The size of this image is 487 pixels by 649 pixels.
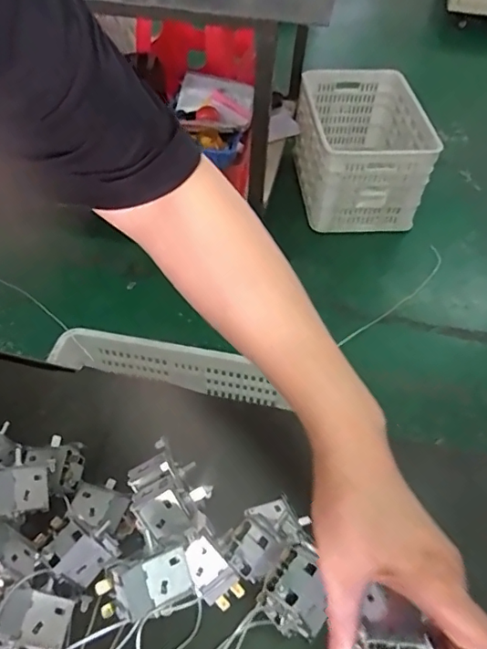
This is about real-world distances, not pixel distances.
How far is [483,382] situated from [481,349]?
0.359 feet

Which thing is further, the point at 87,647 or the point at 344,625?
the point at 87,647

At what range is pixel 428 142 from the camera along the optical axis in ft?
5.107

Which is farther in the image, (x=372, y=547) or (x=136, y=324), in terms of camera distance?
(x=136, y=324)

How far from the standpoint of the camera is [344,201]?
1.648 metres

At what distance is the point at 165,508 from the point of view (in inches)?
13.71

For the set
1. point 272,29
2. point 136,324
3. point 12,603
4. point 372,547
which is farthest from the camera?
point 136,324

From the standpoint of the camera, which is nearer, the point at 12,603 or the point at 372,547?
the point at 372,547

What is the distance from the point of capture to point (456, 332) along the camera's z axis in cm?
148.7

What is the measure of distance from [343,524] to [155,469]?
146 mm

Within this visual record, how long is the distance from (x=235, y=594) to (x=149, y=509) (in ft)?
0.313

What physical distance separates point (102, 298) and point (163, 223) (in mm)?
1256

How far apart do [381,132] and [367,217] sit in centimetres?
56.4

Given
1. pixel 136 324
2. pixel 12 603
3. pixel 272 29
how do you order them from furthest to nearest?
pixel 136 324, pixel 272 29, pixel 12 603

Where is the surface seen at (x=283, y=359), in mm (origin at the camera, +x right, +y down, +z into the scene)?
(25, 22, 324)

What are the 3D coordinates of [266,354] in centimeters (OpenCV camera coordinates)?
(1.5, 1.9, 33.2)

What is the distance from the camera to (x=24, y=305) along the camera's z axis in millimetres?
1537

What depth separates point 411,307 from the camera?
156.5cm

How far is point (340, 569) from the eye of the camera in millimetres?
284

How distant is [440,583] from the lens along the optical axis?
0.258 m

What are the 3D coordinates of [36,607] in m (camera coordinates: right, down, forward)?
(-0.133, 0.182, 0.321)

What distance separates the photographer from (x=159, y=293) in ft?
5.197

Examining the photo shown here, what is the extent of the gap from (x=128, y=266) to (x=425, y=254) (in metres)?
0.985
